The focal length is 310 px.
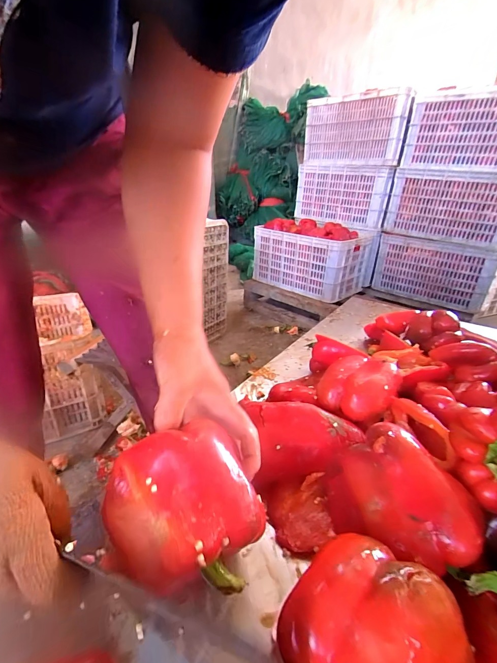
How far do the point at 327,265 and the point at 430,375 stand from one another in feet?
3.430

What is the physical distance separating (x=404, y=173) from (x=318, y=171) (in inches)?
19.17

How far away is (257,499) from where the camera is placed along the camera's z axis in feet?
0.739

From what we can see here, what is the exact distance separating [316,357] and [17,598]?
427 mm

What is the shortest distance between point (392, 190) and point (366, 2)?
0.884 meters

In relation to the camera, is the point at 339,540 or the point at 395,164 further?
the point at 395,164

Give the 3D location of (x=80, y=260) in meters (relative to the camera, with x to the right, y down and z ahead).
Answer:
(-0.210, -0.088, 0.387)

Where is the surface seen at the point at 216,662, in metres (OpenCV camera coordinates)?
(-0.022, 0.226, 0.214)

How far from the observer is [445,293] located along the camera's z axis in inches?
58.08

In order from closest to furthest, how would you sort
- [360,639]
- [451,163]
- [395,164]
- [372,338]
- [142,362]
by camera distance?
[360,639] → [142,362] → [372,338] → [451,163] → [395,164]

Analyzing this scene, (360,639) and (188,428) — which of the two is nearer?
(360,639)

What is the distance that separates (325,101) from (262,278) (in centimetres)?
97.2

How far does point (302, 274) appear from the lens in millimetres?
1574

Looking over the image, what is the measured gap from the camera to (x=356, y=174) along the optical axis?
5.506 ft

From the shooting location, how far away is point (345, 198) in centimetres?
172.7

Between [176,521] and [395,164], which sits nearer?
[176,521]

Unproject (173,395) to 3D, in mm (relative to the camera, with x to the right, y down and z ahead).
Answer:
(-62, 52, 255)

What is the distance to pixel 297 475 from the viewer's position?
31.7cm

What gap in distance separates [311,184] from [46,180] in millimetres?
1760

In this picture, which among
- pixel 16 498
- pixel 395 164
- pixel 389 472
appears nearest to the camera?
pixel 16 498

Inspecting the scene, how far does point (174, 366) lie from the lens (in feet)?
0.871

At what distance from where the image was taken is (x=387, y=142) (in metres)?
1.507

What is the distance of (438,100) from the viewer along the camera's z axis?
1.300 metres
